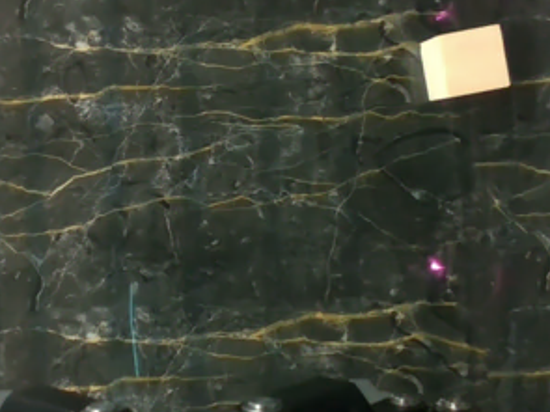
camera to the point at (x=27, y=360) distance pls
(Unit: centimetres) 42.0 centimetres
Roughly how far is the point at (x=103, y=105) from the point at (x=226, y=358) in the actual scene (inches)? 5.6 inches
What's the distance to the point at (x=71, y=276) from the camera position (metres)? 0.420 metres
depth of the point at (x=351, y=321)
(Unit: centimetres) 43.7 centimetres
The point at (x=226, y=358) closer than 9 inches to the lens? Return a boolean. False
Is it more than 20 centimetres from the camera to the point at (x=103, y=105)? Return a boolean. True
